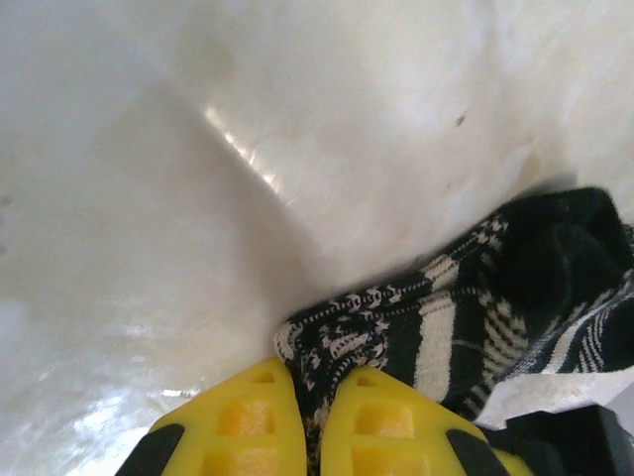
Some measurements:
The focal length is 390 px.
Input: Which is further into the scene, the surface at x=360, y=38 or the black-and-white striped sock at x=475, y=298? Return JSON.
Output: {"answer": "black-and-white striped sock at x=475, y=298"}
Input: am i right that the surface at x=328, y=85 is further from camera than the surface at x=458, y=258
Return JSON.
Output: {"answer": false}
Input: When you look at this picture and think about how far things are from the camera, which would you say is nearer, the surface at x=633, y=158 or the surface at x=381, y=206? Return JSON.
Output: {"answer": "surface at x=381, y=206"}
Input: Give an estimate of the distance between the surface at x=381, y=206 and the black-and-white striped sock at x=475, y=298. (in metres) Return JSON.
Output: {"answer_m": 0.043}
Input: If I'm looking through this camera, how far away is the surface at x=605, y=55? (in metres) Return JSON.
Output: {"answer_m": 0.090}
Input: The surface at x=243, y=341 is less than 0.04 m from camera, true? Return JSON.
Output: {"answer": false}
